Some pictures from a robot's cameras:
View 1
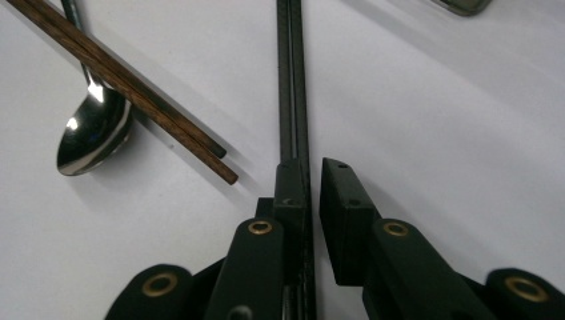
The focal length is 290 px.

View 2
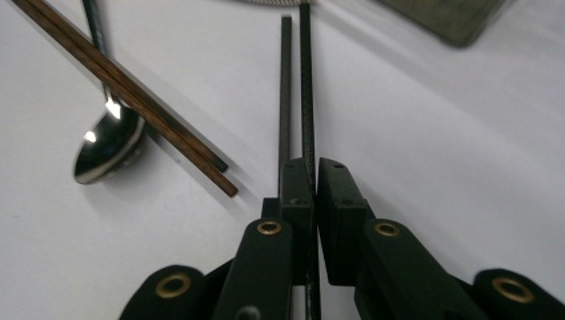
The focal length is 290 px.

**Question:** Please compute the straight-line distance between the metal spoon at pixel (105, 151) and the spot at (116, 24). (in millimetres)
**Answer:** 102 millimeters

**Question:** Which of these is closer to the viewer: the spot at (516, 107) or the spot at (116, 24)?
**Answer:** the spot at (516, 107)

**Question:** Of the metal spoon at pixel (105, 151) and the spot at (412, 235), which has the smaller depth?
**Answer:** the spot at (412, 235)

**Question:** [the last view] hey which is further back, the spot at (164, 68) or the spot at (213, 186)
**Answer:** the spot at (164, 68)

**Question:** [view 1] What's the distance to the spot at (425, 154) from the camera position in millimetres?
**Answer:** 120 millimeters

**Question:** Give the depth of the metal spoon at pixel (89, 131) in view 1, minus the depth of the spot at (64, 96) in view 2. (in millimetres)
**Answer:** -44 millimeters

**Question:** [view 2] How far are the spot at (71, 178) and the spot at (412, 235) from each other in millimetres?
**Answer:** 150 millimeters

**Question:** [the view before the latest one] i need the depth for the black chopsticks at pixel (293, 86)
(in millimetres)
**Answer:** 134 millimeters

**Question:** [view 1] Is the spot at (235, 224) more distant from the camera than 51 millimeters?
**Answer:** yes

